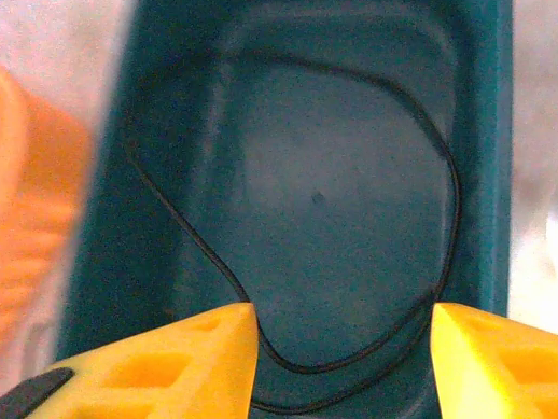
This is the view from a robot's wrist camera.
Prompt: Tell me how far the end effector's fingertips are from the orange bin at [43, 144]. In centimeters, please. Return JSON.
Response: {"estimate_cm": 18.2}

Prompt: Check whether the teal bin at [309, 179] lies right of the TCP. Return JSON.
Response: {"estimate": false}

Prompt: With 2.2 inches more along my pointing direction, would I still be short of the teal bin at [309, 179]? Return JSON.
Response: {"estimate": true}

